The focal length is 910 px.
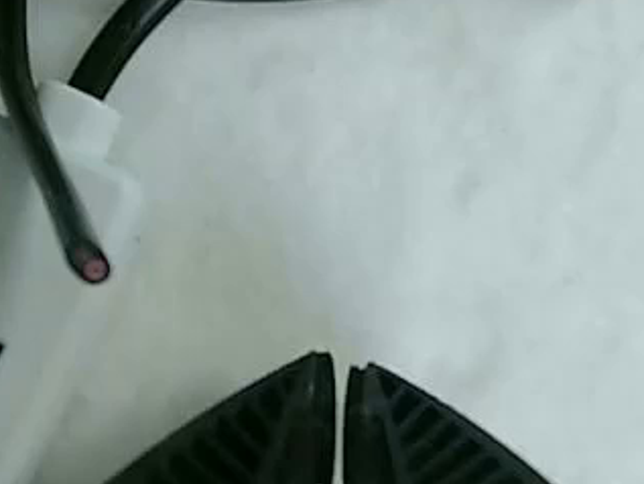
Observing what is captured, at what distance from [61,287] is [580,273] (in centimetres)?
7.4

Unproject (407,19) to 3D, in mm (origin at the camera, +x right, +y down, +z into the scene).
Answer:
(13, -33, 137)

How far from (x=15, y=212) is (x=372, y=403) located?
0.176ft

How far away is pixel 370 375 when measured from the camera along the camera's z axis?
0.12 m

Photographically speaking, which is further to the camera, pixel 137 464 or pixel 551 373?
pixel 551 373

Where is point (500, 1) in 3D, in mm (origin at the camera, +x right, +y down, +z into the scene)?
(27, -36, 138)

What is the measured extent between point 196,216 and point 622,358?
0.07 meters

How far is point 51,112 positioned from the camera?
0.13 m

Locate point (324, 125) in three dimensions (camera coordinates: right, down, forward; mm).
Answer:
(0, -17, 135)

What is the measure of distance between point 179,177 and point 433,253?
0.04 meters

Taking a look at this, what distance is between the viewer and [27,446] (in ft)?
0.40

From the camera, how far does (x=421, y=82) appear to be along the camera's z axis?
0.14 metres

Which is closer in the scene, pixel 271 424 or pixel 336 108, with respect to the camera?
pixel 271 424

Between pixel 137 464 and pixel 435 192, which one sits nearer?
pixel 137 464

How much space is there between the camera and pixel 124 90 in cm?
13.4

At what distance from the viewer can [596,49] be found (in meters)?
0.14

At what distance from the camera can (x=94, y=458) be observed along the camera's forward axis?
0.13m

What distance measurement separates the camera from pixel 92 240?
0.12 m

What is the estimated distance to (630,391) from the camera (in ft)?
0.44
